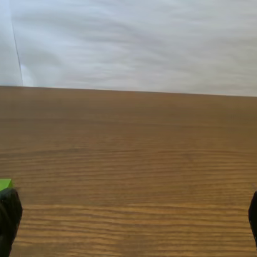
Q: Camera distance of the spot at 254,146? (Unit: centimeters)
A: about 44.6cm
Q: Camera distance of the spot at 98,78? (Unit: centimeters)
A: about 61.0cm
Q: Camera distance of the spot at 166,33? (Unit: centimeters)
A: about 55.3cm
Q: Camera distance of the spot at 171,196? (Unit: centimeters)
A: about 32.6cm
Q: Camera distance of the spot at 25,37? (Unit: centimeters)
A: about 55.0cm
Q: Camera distance of the spot at 183,70? (Unit: centimeters)
A: about 60.2cm
Q: Give the depth of the spot at 176,142 relative to the camera. (Unit: centimeters)
A: about 44.0cm
Q: Give an estimate of the distance between the spot at 98,78 and the spot at 183,70. (Unit: centimeters)
A: about 22.2cm
